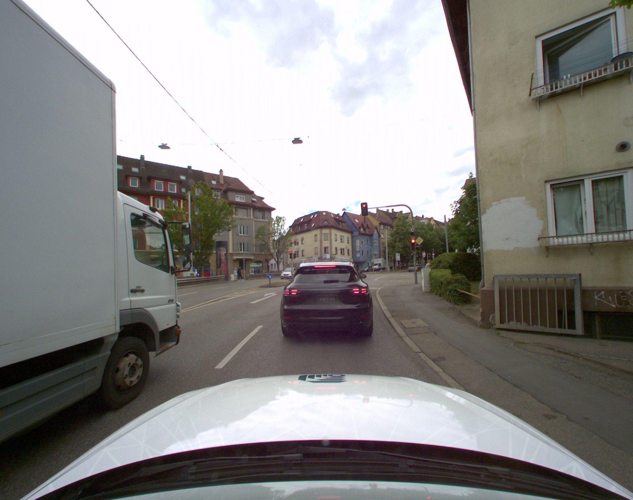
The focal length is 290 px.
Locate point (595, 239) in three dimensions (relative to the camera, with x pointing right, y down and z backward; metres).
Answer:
(5.16, -0.18, -5.32)

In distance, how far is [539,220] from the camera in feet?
19.1

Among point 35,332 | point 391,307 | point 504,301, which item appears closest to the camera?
point 35,332

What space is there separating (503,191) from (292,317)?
5.19 metres

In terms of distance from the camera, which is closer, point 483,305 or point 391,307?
point 483,305

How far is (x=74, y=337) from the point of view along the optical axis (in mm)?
2371

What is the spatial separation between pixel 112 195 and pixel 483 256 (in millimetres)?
6764

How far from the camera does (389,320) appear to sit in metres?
7.59

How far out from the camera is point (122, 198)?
3.50m

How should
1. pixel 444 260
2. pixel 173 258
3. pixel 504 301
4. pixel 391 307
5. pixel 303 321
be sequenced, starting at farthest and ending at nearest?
pixel 444 260, pixel 391 307, pixel 504 301, pixel 303 321, pixel 173 258

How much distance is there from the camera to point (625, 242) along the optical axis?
509cm

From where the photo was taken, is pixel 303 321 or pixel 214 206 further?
pixel 214 206

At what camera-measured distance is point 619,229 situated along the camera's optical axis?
5018mm

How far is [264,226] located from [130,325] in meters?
49.8

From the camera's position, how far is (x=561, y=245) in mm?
5605

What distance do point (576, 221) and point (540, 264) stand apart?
0.99 meters

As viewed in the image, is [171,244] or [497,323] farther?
[497,323]

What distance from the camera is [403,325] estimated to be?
6.70 meters

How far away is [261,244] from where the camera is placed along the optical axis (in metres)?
57.6

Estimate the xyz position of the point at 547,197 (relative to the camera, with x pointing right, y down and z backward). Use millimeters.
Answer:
(4629, -1036, -5823)

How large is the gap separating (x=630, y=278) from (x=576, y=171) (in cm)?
211

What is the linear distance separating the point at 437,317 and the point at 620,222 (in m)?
3.85

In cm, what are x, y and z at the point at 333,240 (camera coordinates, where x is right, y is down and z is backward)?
(416, -221, -7062)
